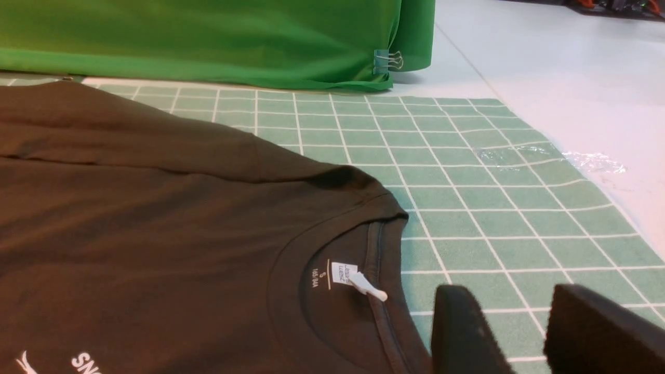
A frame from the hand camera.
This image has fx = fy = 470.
Operator: Give the depth of point (41,79) relative to the camera.
[1] 38.0 centimeters
[2] 25.0 centimeters
[3] 57.8 centimeters
[4] 87.8 centimeters
Robot: [3] 57.8 centimeters
Operator: Give the depth of point (295,95) relative to the camera.
[1] 426.6 centimeters
[2] 118.7 centimeters
[3] 62.6 centimeters
[4] 225.0 centimeters
Robot: [3] 62.6 centimeters
Operator: Give the depth of the collar at (384,250) relative to the camera.
[1] 37.1 centimeters
[2] 80.7 centimeters
Robot: [1] 37.1 centimeters
Operator: Give the depth of point (594,58) relative to the camera.
[1] 47.6 centimeters
[2] 95.2 centimeters
[3] 11.9 centimeters
[4] 23.8 centimeters
Robot: [2] 95.2 centimeters
Operator: Give the depth of point (51,68) relative to the camera.
[1] 59.6 centimeters
[2] 30.1 centimeters
[3] 118.1 centimeters
Robot: [1] 59.6 centimeters
Operator: Give the depth of point (621,239) relative to the camera.
[1] 70.3 centimeters
[2] 43.0 centimeters
Robot: [2] 43.0 centimeters
Operator: please estimate depth for point (644,297)
[1] 64.7 centimeters
[2] 20.8 centimeters
[3] 36.6 centimeters
[4] 114.1 centimeters
Robot: [3] 36.6 centimeters
Operator: From where this photo was taken, how far away is point (273,35)?
[1] 61.5 centimeters
[2] 42.2 centimeters
[3] 89.6 centimeters
Robot: [1] 61.5 centimeters
